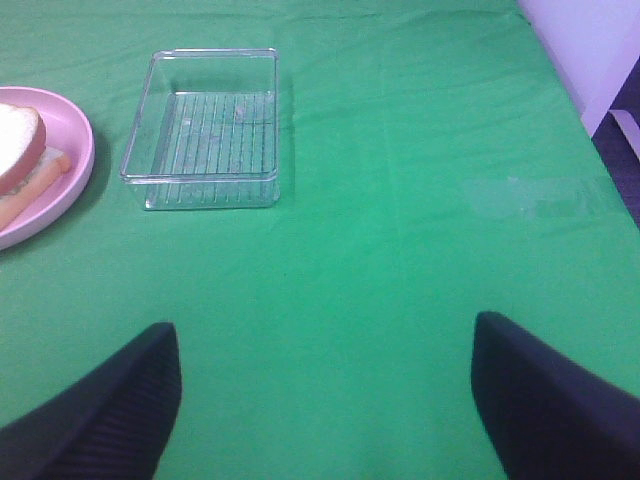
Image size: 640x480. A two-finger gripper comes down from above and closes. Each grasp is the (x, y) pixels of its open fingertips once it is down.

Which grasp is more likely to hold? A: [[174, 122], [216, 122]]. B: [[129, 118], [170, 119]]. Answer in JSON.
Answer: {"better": "B", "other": "misses"}

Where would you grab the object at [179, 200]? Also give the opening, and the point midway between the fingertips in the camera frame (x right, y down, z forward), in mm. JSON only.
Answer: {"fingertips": [[123, 136], [167, 134]], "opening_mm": 41, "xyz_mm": [-171, -85, 492]}

